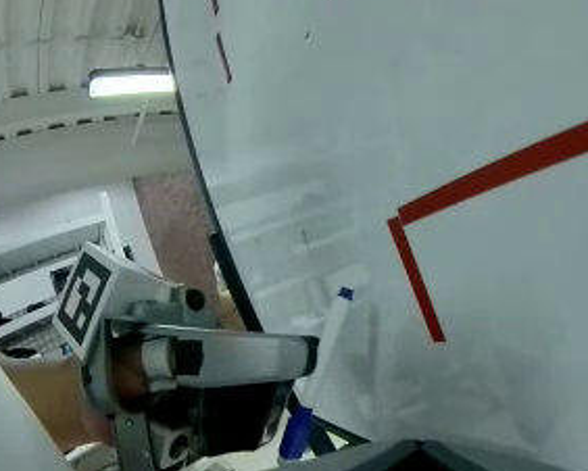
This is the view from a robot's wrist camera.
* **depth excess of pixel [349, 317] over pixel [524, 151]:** 15.4 centimetres.
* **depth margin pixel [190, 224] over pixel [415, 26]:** 488.9 centimetres.
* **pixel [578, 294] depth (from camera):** 8.7 centimetres.
